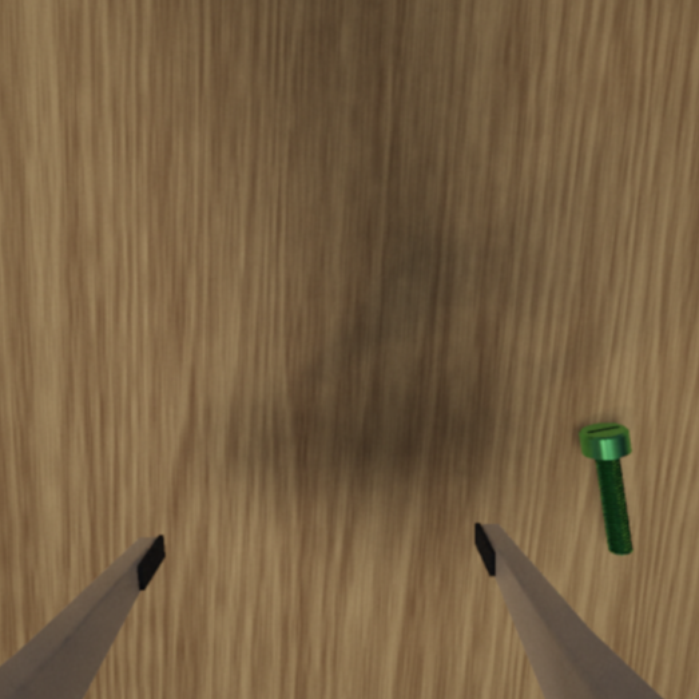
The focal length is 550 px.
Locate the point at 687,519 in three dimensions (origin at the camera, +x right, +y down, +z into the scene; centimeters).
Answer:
(14.7, 7.4, 23.7)

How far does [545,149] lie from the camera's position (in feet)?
0.709

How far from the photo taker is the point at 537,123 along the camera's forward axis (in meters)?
0.215

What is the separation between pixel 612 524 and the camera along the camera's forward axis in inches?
8.85

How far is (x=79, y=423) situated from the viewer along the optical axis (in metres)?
0.237

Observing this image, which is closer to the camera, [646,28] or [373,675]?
[646,28]

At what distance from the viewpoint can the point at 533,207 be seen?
0.219m

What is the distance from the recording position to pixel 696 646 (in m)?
0.245

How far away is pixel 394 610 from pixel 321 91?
0.730 feet

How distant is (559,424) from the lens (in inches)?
9.13

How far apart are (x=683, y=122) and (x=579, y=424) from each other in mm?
127

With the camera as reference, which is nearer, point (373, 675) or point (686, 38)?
point (686, 38)

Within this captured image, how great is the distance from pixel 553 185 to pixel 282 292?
0.117 metres

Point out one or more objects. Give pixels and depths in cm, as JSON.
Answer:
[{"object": "bolt", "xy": [610, 483], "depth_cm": 22.1}]

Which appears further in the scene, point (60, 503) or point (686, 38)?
point (60, 503)

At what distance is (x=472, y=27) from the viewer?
21.0 cm

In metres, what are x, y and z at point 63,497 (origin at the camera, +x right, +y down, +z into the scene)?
(-0.125, 0.065, 0.242)
